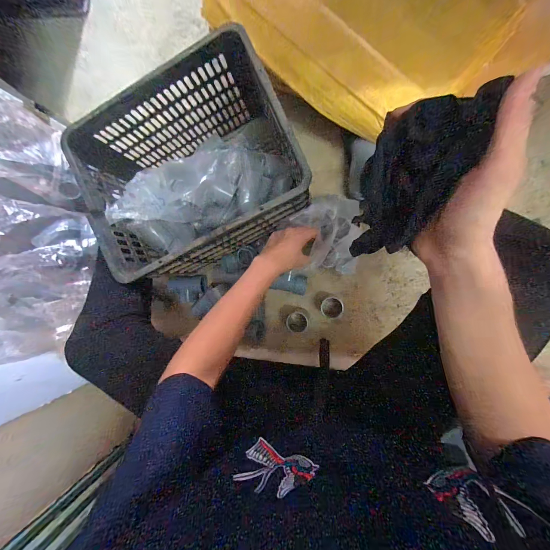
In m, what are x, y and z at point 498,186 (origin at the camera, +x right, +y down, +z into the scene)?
(0.161, -0.064, 0.186)

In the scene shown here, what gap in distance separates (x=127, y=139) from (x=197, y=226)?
26.9cm

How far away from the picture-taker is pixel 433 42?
1.843 feet

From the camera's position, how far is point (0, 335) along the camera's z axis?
57.8 cm

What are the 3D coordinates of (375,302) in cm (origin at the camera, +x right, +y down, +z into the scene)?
(27.7, 7.7, 71.0)

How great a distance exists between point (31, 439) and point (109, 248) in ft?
1.163

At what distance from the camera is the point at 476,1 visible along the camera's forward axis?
489mm

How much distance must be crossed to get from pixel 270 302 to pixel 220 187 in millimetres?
348

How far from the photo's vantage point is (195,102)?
0.620 m

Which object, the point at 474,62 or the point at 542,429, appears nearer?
the point at 542,429

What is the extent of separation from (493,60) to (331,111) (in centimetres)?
32.6

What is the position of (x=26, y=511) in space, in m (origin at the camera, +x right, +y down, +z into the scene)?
(-0.410, 0.390, 0.426)

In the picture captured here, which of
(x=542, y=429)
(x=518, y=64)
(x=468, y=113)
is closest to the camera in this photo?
(x=468, y=113)

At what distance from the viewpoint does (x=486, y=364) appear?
0.826 ft

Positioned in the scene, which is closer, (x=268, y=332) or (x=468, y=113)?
(x=468, y=113)

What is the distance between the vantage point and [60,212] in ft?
2.243

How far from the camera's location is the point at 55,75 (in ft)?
2.751

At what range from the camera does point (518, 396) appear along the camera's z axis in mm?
253

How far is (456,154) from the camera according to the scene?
8.07 inches

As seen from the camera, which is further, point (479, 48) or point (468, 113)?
point (479, 48)

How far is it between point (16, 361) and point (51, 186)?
0.462 m

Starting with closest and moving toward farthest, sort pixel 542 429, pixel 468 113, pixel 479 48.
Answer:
1. pixel 468 113
2. pixel 542 429
3. pixel 479 48

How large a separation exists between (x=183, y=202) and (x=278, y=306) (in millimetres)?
383
